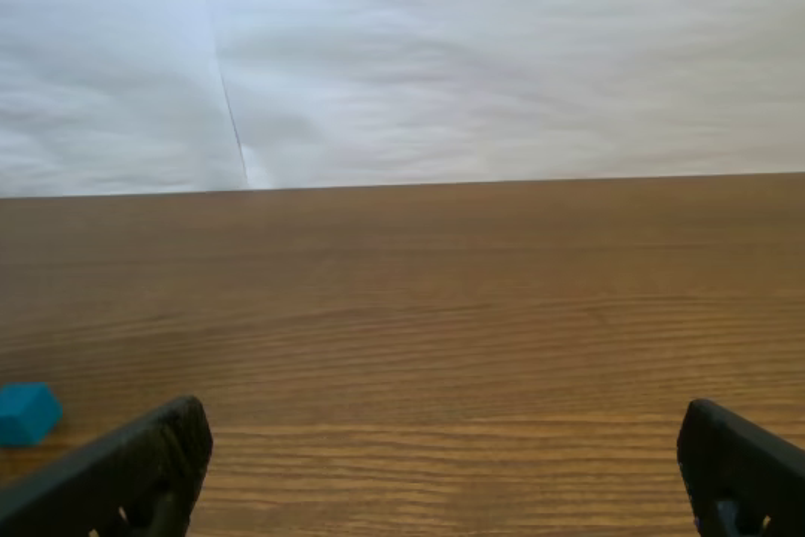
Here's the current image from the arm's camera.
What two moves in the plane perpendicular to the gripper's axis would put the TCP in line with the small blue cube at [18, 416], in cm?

Left: 26.3 cm / down: 14.5 cm

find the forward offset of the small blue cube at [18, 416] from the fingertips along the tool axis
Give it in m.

0.142 m

